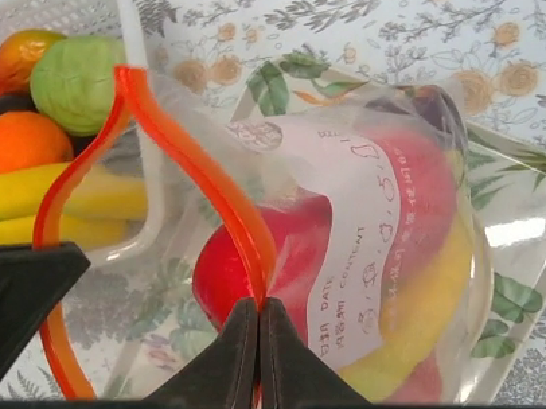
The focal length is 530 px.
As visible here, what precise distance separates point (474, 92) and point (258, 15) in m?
0.213

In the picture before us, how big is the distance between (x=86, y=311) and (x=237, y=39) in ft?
1.034

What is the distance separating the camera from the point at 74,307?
548mm

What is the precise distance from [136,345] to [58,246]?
30.1 centimetres

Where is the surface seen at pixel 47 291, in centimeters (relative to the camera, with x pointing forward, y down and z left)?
(23.4, 3.9, 10.2)

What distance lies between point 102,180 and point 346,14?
262 mm

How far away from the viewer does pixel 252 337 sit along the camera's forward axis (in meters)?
0.110

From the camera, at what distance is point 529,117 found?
43.0 cm

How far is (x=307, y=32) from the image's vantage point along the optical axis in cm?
50.0

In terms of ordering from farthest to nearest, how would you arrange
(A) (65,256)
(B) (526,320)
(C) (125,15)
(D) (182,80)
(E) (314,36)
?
(D) (182,80) → (E) (314,36) → (C) (125,15) → (B) (526,320) → (A) (65,256)

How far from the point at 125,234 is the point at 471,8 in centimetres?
34.8

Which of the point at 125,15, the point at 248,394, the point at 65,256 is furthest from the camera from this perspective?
the point at 125,15

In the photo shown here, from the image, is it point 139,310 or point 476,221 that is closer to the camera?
point 476,221

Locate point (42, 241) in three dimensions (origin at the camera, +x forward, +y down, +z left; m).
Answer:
(0.240, 0.017, 0.106)

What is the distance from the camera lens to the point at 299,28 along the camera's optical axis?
19.78 inches

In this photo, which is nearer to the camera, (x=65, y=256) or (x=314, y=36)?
(x=65, y=256)

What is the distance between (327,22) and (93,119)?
0.227m

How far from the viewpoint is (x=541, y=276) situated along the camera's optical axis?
1.334 feet

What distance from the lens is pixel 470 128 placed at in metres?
0.432

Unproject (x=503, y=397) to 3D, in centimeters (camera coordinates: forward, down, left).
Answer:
(41.0, 15.3, -18.3)

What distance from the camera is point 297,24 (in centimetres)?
50.4

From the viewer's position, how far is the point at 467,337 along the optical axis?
406 millimetres

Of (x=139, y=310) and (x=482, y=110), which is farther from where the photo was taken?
(x=139, y=310)
